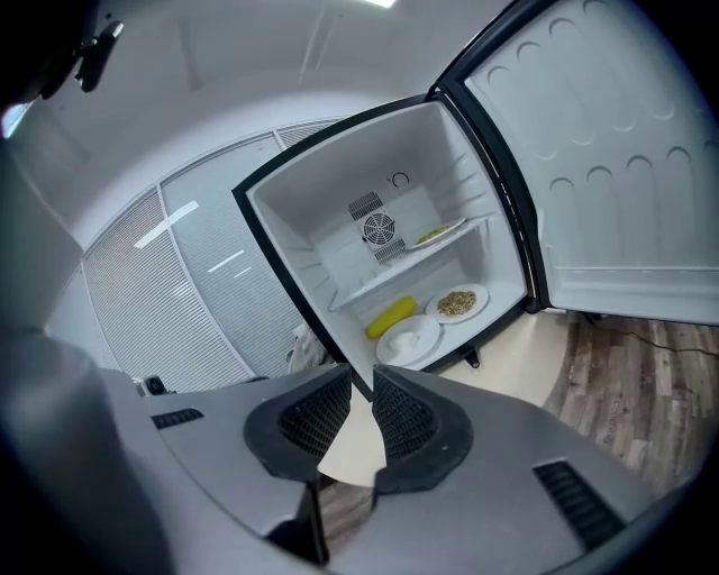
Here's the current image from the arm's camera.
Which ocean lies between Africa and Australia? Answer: The Indian Ocean lies between Africa and Australia.
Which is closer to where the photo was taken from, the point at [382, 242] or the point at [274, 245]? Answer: the point at [274, 245]
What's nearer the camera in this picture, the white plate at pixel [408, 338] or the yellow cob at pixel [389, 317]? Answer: the white plate
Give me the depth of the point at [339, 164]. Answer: 0.282 m
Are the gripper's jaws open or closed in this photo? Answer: Slightly open
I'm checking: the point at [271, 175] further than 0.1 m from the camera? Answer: yes
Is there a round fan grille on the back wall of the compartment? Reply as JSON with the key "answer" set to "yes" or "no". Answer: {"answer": "yes"}
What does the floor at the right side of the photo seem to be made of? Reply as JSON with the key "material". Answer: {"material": "wood or wood-look planks"}
